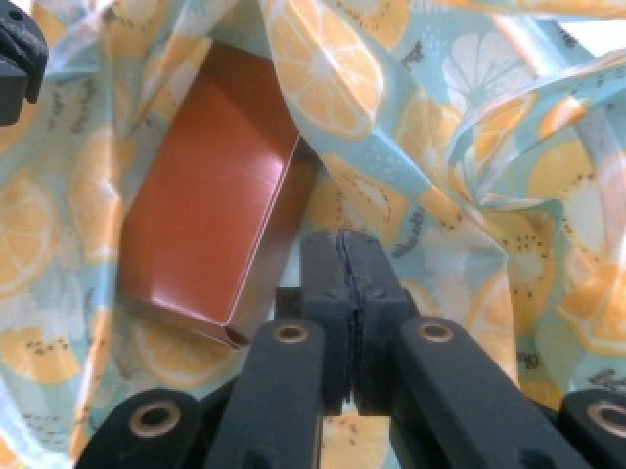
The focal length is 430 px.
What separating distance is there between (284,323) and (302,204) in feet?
0.446

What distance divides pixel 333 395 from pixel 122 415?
0.036m

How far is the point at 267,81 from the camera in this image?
0.180 meters

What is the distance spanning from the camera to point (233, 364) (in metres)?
0.189

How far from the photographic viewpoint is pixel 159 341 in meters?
0.190

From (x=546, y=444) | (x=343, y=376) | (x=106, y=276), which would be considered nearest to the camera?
(x=546, y=444)

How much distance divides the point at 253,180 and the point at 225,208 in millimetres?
15

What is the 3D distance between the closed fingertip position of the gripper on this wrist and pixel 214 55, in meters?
0.122

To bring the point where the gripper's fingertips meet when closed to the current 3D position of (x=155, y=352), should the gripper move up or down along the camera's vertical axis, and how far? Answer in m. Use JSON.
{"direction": "down", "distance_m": 0.047}

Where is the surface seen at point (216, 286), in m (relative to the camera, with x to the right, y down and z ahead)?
(-0.035, 0.019, 0.154)

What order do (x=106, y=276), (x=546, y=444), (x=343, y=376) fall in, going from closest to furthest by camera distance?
(x=546, y=444) < (x=343, y=376) < (x=106, y=276)

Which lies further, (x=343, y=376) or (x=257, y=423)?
(x=343, y=376)

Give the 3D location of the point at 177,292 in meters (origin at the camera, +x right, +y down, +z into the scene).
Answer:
(-0.050, 0.021, 0.155)

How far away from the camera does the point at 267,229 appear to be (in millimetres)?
164

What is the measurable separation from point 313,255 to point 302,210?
0.380ft

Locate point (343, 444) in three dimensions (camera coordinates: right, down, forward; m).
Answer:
(0.012, 0.086, 0.175)

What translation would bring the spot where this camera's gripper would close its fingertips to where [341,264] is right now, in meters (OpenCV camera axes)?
(0.001, 0.000, -0.023)

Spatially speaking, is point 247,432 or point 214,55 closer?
point 247,432

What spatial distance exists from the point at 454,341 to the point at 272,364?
0.093 feet

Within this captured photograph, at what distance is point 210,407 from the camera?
0.187 ft

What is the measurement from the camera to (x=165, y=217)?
0.164 m

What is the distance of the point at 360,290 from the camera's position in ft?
0.259

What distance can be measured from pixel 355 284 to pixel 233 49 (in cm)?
14.6

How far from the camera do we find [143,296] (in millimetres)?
155

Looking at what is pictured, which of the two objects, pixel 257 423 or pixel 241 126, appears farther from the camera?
pixel 241 126

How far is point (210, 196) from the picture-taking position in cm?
16.6

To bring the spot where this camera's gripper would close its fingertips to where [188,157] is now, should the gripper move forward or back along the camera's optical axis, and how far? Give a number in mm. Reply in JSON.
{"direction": "forward", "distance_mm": 59}
